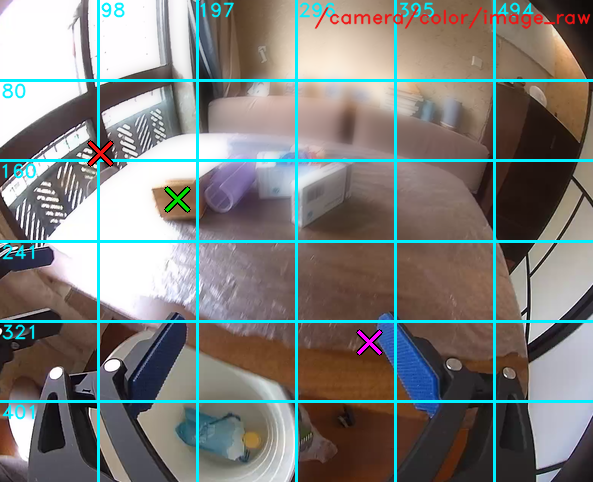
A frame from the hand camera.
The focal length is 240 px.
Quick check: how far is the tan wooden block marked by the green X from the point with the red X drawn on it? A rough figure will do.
Approx. 119 centimeters.

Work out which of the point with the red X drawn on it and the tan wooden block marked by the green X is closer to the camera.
The tan wooden block marked by the green X.

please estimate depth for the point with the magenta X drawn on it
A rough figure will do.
Approx. 17 centimeters.

